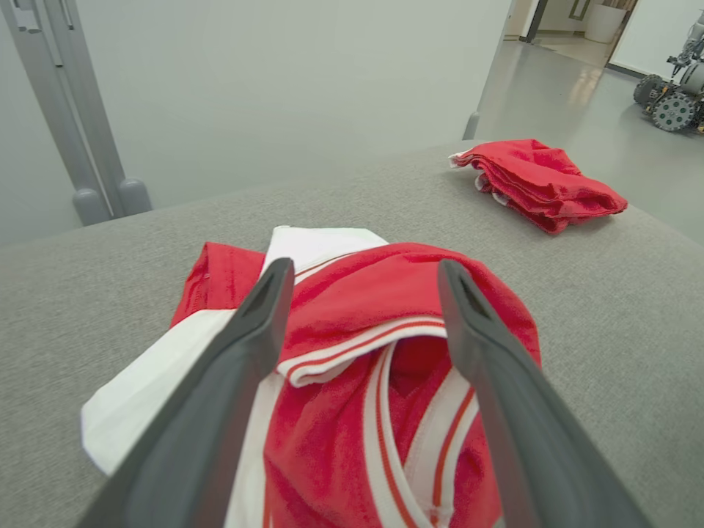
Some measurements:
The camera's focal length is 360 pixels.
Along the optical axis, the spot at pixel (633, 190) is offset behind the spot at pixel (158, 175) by 36 inches.
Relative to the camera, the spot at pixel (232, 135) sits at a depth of 26 inches.
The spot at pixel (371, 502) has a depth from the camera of 5 inches.
